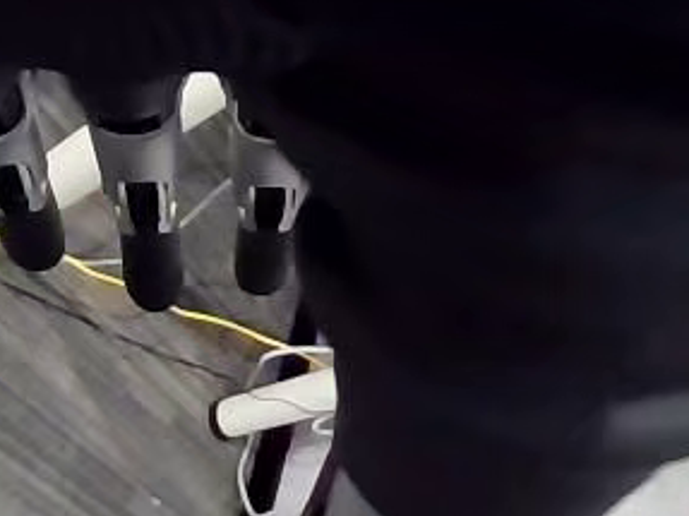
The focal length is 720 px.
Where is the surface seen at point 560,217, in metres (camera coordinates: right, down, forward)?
(0.015, -0.002, 0.055)

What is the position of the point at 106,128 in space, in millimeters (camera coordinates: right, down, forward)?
(-45, -24, 137)

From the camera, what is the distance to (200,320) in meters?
1.00

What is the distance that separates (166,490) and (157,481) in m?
0.02

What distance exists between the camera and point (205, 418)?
0.93 m

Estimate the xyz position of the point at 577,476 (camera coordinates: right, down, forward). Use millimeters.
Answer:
(21, 20, 69)

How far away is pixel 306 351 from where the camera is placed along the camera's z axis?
1043 millimetres

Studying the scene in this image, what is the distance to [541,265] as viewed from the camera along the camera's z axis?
0.187 feet

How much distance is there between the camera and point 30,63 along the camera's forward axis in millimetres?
71

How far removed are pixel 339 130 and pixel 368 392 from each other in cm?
2.6

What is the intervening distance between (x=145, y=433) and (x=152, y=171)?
0.74 m

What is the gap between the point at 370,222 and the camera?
6.2cm

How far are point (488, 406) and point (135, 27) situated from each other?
0.147 ft

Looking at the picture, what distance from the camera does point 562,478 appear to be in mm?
69

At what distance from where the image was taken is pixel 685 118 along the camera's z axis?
0.05 m

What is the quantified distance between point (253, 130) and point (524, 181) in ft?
0.31

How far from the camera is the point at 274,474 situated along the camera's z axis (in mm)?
948
